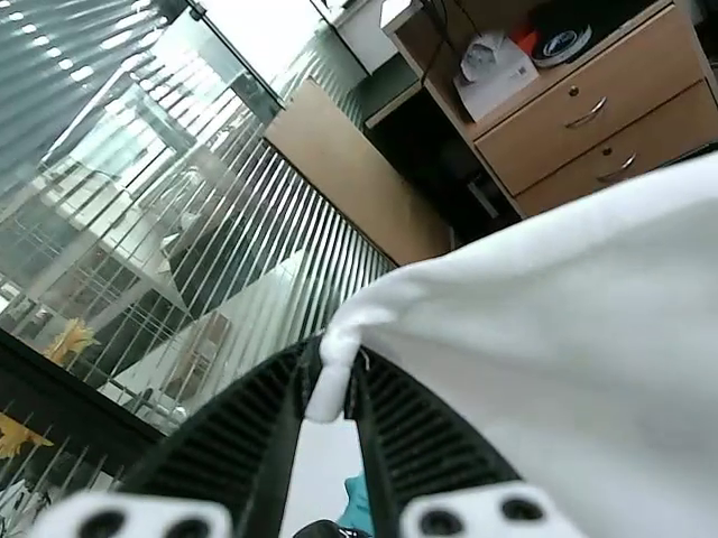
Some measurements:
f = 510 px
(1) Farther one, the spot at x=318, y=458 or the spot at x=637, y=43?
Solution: The spot at x=637, y=43, it's more distant.
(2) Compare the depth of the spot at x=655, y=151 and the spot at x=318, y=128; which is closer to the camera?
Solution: The spot at x=655, y=151.
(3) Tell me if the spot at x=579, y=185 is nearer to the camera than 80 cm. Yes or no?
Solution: No
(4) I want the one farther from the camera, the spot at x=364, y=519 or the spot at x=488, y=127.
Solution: My answer is the spot at x=488, y=127.
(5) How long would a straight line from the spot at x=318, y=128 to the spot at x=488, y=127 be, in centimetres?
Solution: Straight line: 52 cm.
